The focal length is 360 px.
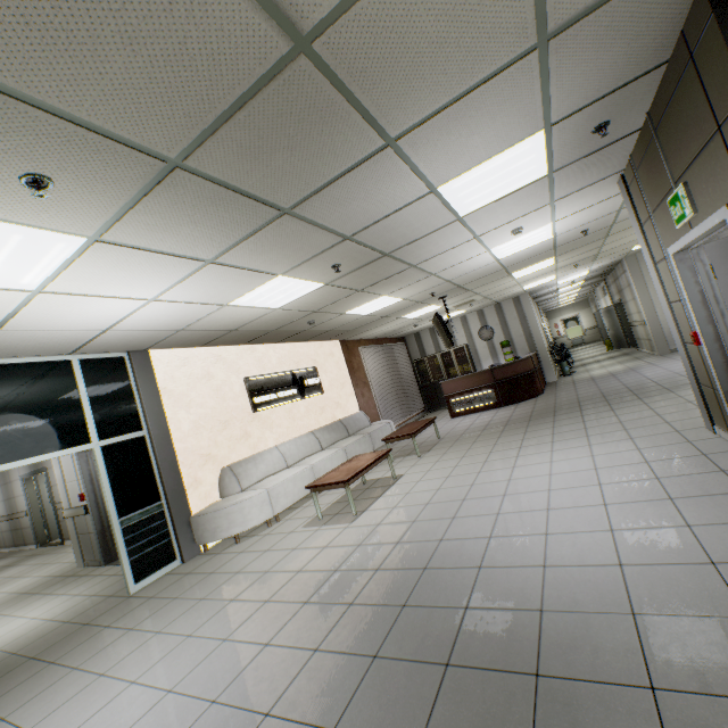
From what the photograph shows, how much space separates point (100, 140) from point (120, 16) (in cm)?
67

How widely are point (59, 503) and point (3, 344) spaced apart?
26.8 feet

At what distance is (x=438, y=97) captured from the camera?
7.43 ft

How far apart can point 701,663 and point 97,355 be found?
21.9 feet

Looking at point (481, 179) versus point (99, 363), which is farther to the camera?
point (99, 363)

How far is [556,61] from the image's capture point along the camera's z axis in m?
2.27

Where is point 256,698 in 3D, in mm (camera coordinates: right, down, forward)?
(-687, 2141, 2326)

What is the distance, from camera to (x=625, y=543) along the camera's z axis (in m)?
2.76

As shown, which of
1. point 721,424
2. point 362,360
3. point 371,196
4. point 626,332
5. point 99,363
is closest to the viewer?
point 371,196

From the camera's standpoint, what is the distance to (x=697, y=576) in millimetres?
2236

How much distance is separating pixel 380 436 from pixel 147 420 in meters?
5.56

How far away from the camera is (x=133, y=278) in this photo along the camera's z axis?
3.37 m

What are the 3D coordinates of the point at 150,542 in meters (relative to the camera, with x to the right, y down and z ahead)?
(-3.03, 2.53, 5.17)

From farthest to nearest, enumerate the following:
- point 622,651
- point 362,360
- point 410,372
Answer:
point 410,372, point 362,360, point 622,651

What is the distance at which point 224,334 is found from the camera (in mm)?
6375

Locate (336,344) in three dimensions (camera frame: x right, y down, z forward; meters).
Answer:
(-0.82, -0.59, 10.74)

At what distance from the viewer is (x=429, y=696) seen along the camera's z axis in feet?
6.47

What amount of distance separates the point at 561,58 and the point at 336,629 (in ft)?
13.8

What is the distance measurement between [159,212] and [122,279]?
1138 mm

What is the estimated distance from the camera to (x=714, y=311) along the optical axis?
3.59m

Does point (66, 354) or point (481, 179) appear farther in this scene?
point (66, 354)

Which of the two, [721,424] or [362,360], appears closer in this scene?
[721,424]

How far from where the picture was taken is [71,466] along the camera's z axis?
22.5 feet
